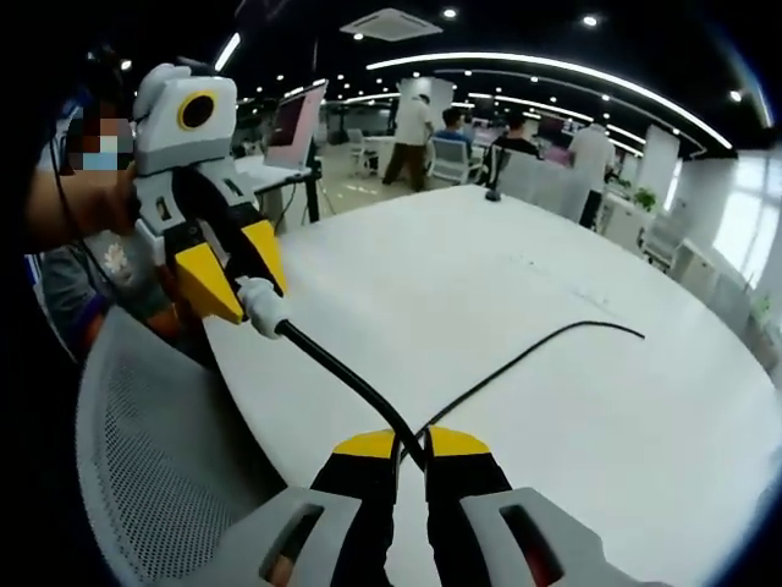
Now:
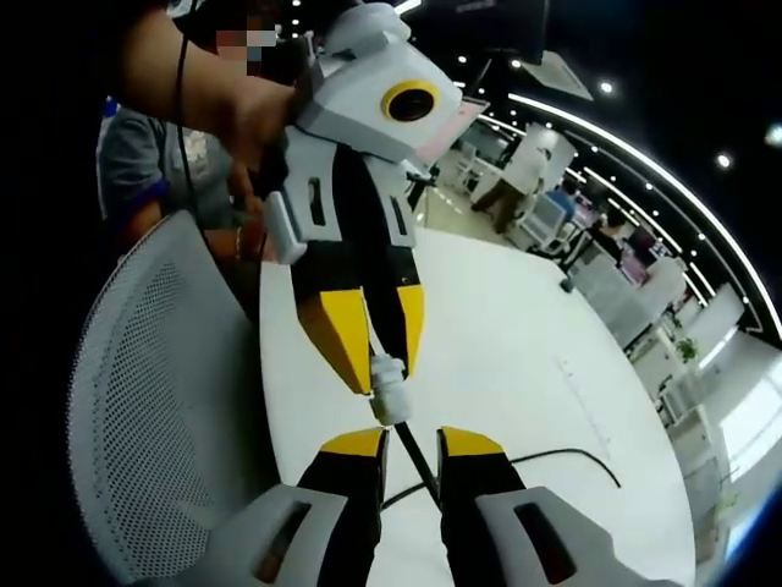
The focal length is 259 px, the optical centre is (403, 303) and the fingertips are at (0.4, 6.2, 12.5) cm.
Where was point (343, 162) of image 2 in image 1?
[180, 178]
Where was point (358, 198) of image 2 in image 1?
[198, 193]
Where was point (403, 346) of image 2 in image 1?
[265, 270]
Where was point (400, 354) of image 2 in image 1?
[263, 275]
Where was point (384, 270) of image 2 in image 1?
[230, 226]
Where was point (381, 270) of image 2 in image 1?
[228, 227]
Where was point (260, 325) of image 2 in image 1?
[219, 366]
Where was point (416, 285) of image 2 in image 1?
[259, 222]
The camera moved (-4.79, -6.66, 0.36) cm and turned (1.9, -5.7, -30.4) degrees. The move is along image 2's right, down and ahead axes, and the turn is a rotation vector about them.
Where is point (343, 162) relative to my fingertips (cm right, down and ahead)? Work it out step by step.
Same point in image 1: (180, 178)
Lens distortion: too large to triangulate
Estimated depth ≈ 13.3 cm
Right of the camera ≈ -3.5 cm
Down from the camera ≈ -8.3 cm
Offset = (right, down, depth) − fingertips = (-3.5, -8.3, 13.3) − (0.4, 6.2, 12.5) = (-3.9, -14.5, 0.8) cm
Would closing now pinch that exact spot? no
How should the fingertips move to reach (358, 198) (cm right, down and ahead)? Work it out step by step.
Same point in image 1: (198, 193)
Lens distortion: too large to triangulate
Estimated depth ≈ 14.1 cm
Right of the camera ≈ -2.6 cm
Down from the camera ≈ -6.2 cm
Offset = (right, down, depth) − fingertips = (-2.6, -6.2, 14.1) − (0.4, 6.2, 12.5) = (-3.0, -12.4, 1.6) cm
Would closing now pinch that exact spot? no
